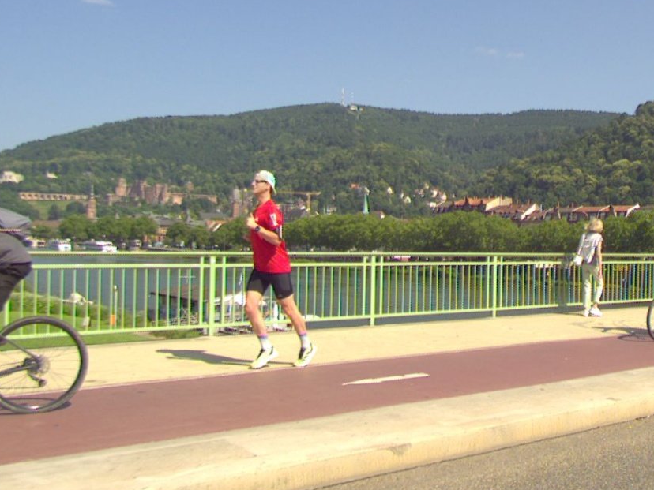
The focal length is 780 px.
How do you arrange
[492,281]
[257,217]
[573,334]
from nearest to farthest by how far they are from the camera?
[257,217], [573,334], [492,281]

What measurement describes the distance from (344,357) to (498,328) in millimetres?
3434

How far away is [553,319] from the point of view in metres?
12.3

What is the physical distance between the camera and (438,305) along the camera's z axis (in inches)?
480

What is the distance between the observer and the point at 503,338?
10.2 m

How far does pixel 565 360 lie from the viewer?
845 cm

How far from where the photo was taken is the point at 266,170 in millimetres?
7809

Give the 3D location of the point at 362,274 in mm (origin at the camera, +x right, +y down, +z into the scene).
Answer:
(544, 421, 11396)

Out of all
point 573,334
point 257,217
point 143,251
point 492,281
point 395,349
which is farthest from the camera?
point 492,281

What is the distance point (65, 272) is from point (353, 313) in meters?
3.89

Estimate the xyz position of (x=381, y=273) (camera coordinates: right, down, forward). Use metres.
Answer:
(0.83, 0.40, 11.61)

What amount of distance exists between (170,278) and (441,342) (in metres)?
3.42

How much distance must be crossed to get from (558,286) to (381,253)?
3.87 metres

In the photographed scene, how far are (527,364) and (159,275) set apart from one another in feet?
15.0

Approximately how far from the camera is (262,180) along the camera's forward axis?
304 inches

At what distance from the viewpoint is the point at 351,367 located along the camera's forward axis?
7951 mm

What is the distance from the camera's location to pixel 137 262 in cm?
983

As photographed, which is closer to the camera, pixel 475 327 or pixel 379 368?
pixel 379 368

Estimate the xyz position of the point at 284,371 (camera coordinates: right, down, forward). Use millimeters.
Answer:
(-386, 1192, 7840)

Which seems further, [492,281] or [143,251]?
[492,281]

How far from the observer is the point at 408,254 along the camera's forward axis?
38.8ft

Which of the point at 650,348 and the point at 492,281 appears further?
the point at 492,281

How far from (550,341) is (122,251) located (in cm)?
537
